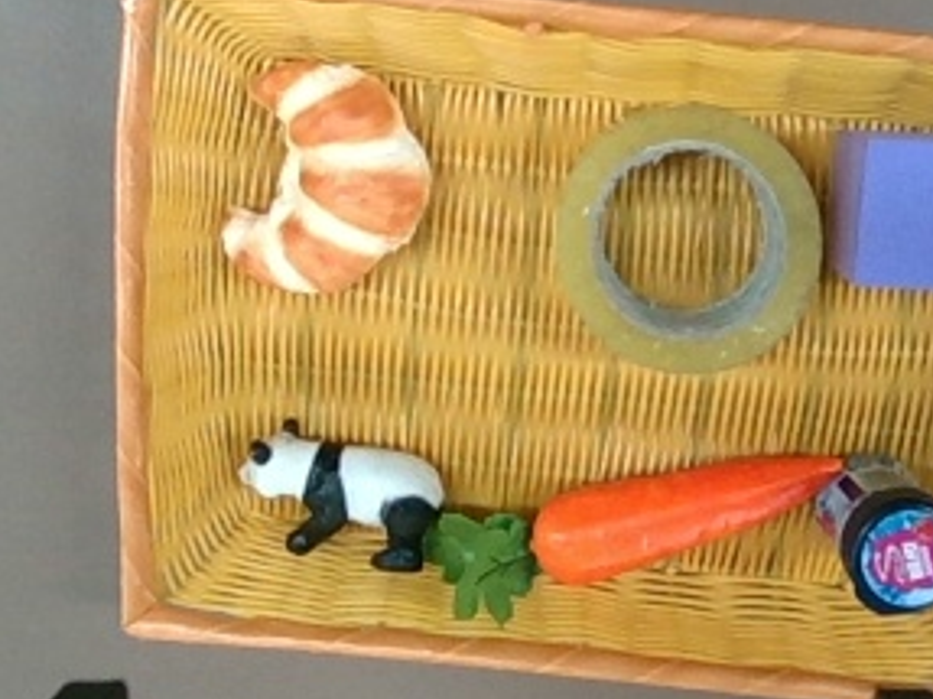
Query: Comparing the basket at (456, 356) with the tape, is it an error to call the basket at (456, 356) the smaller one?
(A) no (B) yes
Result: B
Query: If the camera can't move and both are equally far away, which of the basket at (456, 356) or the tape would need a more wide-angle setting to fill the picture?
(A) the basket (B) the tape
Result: A
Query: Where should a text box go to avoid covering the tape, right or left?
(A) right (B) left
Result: B
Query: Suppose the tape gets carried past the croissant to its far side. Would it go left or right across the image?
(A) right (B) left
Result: B
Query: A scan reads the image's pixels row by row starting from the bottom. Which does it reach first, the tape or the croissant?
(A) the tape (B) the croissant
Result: A
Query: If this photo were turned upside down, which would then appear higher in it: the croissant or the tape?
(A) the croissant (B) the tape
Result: B
